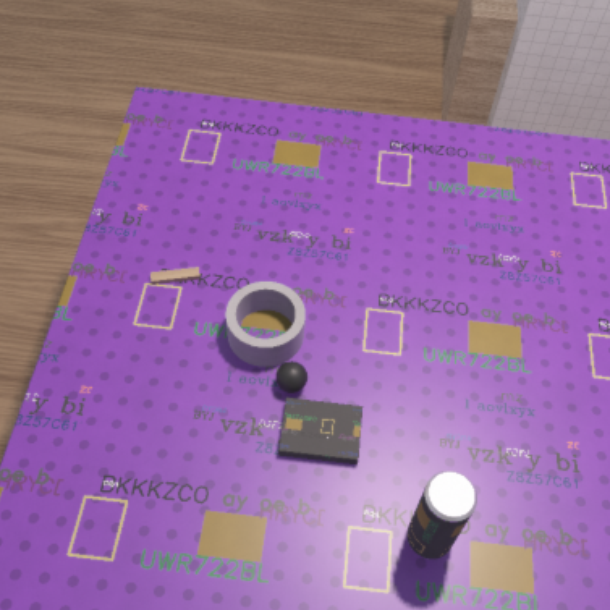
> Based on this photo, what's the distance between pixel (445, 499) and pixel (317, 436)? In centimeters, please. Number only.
20.8
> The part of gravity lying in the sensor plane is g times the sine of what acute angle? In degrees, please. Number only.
35
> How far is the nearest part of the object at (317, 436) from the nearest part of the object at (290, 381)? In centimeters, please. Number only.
0.7
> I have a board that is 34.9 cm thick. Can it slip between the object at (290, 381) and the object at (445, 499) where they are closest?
no
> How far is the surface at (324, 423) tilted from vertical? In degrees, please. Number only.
90
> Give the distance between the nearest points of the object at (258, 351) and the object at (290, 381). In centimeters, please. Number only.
1.3
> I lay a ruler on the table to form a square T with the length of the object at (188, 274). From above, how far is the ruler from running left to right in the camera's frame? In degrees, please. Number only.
77
